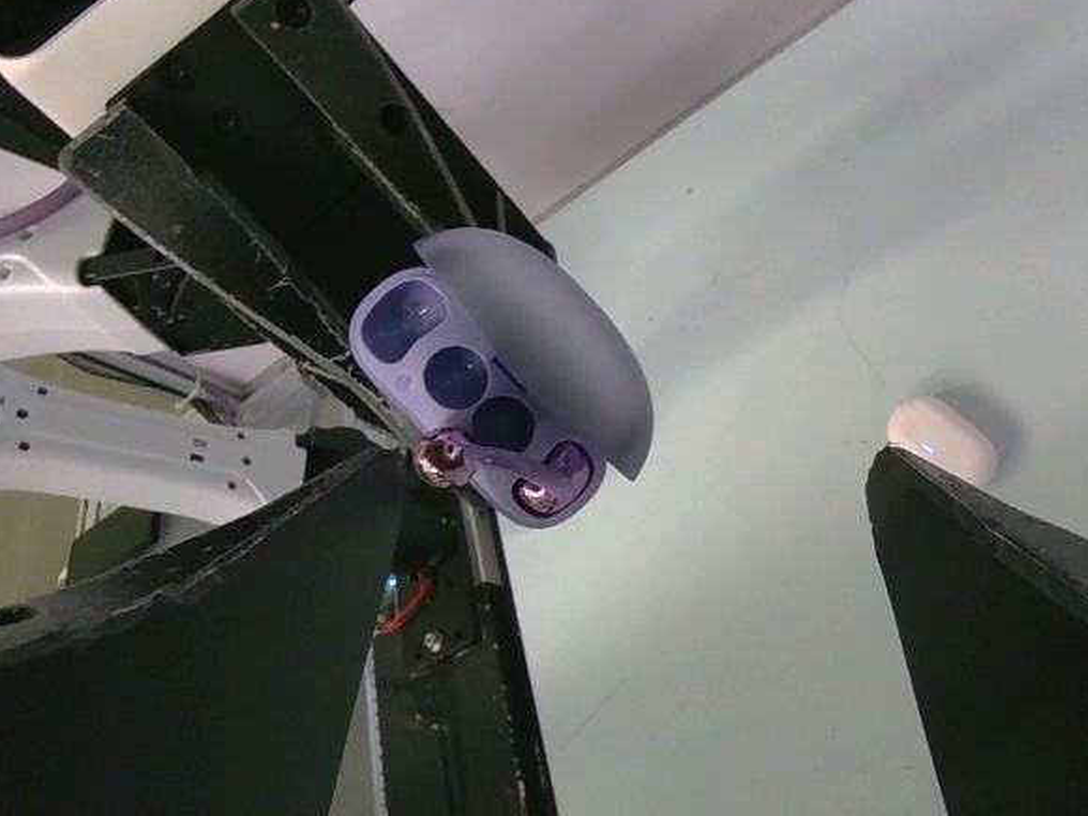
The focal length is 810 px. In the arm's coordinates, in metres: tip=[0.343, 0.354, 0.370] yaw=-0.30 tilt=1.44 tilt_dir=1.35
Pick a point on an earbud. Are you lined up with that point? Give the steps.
Earbud: at (443, 460)
Going straight down, the gripper lands at: (971, 703)
Gap right in the picture ≈ -0.041 m
Gap up in the picture ≈ 0.006 m
Picture right, in the arm's axes = (cos(yaw), sin(yaw)) = (cos(-0.30), sin(-0.30)) = (0.955, -0.296)
Picture up, in the arm's axes = (-sin(yaw), cos(yaw)) = (0.296, 0.955)
Move = gap right · picture right + gap up · picture up = -0.041 · (0.955, -0.296) + 0.006 · (0.296, 0.955) = (-0.037, 0.018) m
Goal = tip + move = (0.343, 0.354) + (-0.037, 0.018) = (0.306, 0.372) m
Distance to move = √((-0.037)² + 0.018²) = 0.041 m
Lined up (within 0.02 m)? 0.041 ≥ 0.02, so no
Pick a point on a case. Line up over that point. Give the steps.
Case: at (481, 394)
Going straight down, the gripper lands at: (971, 703)
Gap right in the picture ≈ -0.031 m
Gap up in the picture ≈ 0.018 m
Picture right, in the arm's axes = (cos(yaw), sin(yaw)) = (cos(-0.30), sin(-0.30)) = (0.955, -0.296)
Picture up, in the arm's axes = (-sin(yaw), cos(yaw)) = (0.296, 0.955)
Move = gap right · picture right + gap up · picture up = -0.031 · (0.955, -0.296) + 0.018 · (0.296, 0.955) = (-0.024, 0.026) m
Goal = tip + move = (0.343, 0.354) + (-0.024, 0.026) = (0.319, 0.380) m
Distance to move = √((-0.024)² + 0.026²) = 0.035 m
Already lined up (within 0.02 m)? 0.035 ≥ 0.02, so no
